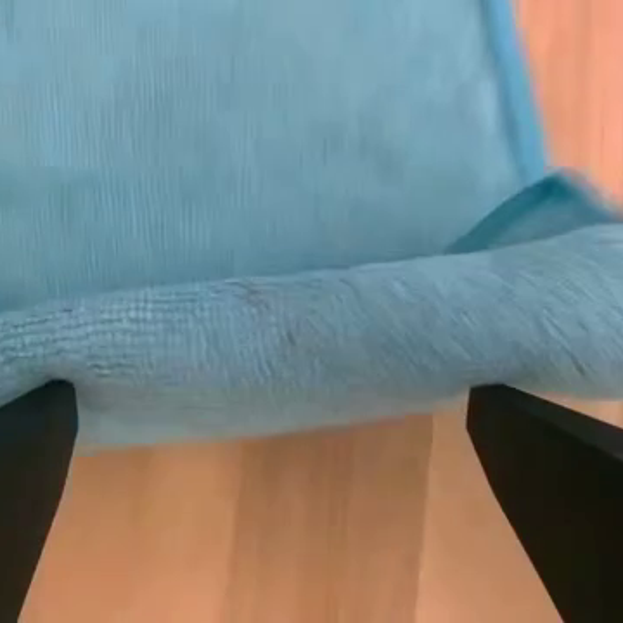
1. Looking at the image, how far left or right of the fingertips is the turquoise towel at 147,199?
It's 35 mm left.
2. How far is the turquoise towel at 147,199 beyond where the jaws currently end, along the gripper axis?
55 mm.
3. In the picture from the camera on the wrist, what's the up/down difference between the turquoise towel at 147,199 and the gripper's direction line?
32 mm up in the wrist view.
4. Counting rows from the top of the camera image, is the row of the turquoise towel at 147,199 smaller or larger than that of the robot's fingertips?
The row number is smaller for the turquoise towel at 147,199.
